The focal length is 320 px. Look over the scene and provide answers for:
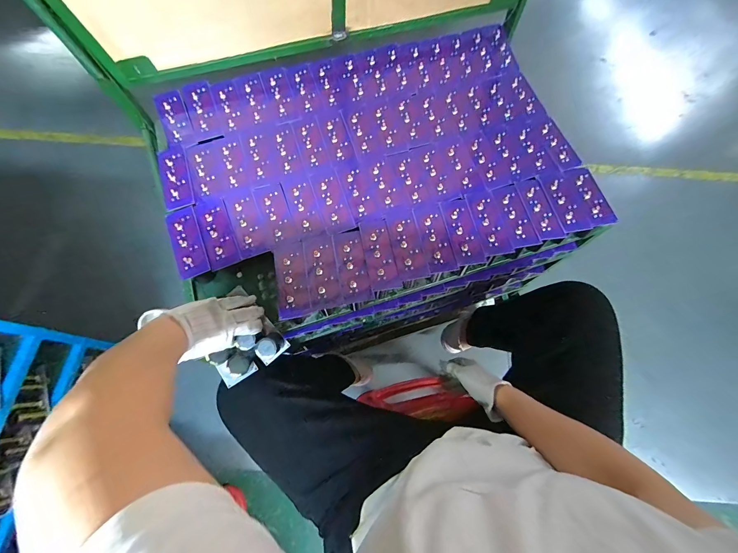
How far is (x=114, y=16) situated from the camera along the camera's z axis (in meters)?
0.51

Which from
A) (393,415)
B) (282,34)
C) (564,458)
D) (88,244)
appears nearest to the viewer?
(564,458)

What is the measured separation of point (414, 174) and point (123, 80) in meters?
0.58

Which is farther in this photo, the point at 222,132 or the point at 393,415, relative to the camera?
the point at 222,132

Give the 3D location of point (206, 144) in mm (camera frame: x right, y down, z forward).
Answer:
(-328, -268, 656)

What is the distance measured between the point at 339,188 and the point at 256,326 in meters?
0.30

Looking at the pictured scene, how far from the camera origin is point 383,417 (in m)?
0.56

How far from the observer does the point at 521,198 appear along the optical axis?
62.9cm

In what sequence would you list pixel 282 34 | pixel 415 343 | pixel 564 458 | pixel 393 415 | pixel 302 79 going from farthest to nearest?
pixel 415 343 → pixel 302 79 → pixel 282 34 → pixel 393 415 → pixel 564 458

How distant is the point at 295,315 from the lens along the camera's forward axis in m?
0.54

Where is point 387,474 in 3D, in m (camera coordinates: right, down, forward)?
(0.031, 0.325, 0.532)

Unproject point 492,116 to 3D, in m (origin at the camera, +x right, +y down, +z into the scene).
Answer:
(0.271, -0.350, 0.710)

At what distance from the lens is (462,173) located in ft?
2.12

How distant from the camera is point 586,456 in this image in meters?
0.42

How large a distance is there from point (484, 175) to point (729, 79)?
5.924ft

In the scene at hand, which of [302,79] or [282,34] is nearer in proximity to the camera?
[282,34]

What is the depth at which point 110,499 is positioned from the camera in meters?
0.17

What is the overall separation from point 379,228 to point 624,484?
49.1 centimetres

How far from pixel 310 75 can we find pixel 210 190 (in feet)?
1.12

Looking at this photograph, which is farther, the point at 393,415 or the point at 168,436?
the point at 393,415

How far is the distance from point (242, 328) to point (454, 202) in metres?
0.44

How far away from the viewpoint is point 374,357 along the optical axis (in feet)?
4.00

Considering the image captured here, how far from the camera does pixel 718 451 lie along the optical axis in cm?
133.8
